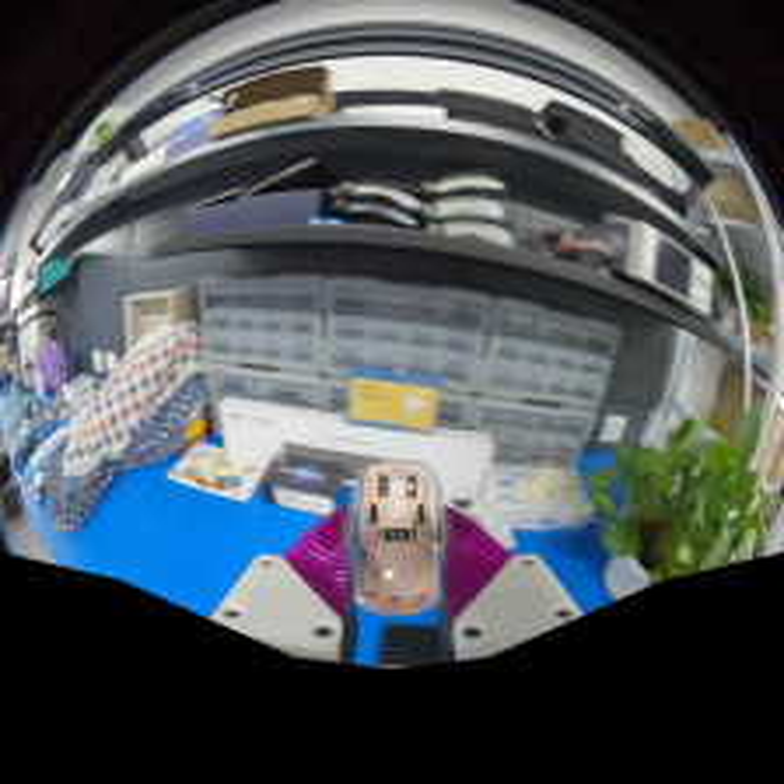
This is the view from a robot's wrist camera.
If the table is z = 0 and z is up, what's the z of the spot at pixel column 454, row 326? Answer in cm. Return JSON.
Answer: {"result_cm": 32.6}
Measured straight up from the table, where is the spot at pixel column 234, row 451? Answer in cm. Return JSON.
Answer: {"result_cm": 3.0}
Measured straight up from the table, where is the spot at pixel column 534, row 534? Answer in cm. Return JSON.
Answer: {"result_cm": 0.0}
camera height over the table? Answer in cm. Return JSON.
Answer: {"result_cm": 41.3}
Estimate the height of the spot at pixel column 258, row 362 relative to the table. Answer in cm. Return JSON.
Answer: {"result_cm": 21.3}
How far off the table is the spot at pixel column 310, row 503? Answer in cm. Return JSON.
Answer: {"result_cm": 2.6}
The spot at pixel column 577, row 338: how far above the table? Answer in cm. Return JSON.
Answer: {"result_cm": 34.3}
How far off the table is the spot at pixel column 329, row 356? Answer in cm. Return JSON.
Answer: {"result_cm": 24.2}
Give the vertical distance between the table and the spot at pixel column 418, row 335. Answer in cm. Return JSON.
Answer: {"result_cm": 30.0}
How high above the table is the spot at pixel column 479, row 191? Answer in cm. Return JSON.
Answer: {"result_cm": 56.2}
